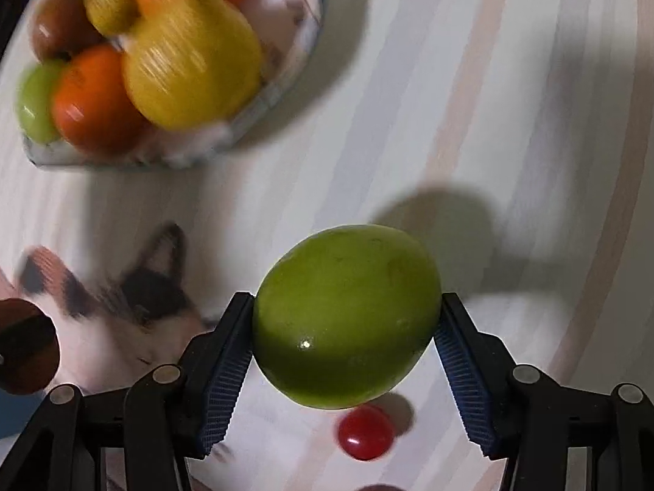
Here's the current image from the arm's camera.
Going sideways from the right border of the picture to the green apple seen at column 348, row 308, would the path cross the yellow fruit seen at column 193, row 63's horizontal position? Return JSON. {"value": "no"}
A horizontal scan of the image sees the yellow fruit seen at column 193, row 63 before the green apple. At which edge, right or left, does the scan finish? Return JSON. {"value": "right"}
